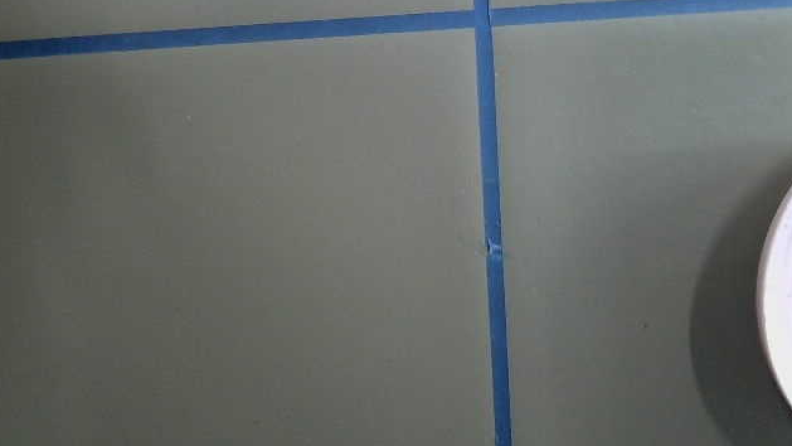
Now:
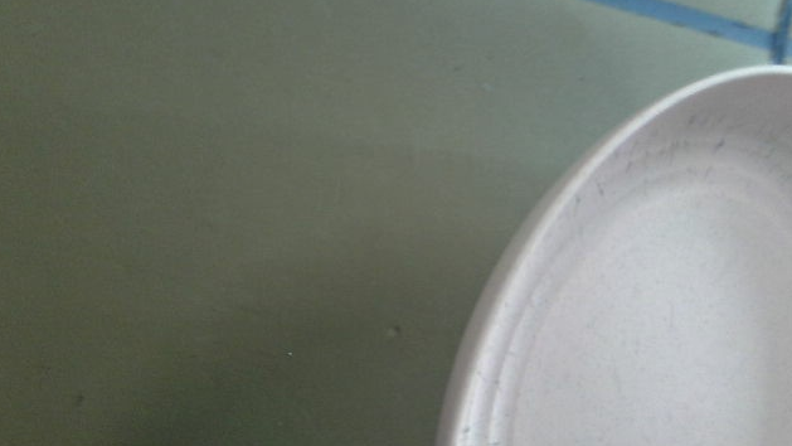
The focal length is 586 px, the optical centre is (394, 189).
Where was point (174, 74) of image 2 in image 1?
[668, 124]
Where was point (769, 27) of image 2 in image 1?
out of view
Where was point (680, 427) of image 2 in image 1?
out of view
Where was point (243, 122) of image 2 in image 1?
[713, 145]
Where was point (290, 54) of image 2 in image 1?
[736, 95]
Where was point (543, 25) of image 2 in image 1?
out of view
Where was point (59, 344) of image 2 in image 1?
[625, 296]
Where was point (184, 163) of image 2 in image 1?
[680, 177]
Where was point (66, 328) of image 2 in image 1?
[627, 286]
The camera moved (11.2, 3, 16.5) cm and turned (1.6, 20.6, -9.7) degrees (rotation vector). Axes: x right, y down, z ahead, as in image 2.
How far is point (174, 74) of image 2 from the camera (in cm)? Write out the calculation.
In image 1: (668, 124)
Lens distortion: small
Corrected for the turn = (668, 124) rotated by (-1.6, -20.6, 9.7) degrees = (445, 172)
Shift in x = 445 - 174 = 271 px
Pixels from centre = 445 - 394 = 51 px
Depth = (focal length × move right - pixels from centre × move ahead) / shift = (586 × 11.2 - 51 × 16.5) / 271 = (6563.2 - 841.5) / 271 = 5721.7 / 271 = 21.1 cm
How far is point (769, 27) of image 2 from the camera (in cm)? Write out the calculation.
In image 1: out of view, so can't triangulate
Depth by eye ≈ 30.4 cm
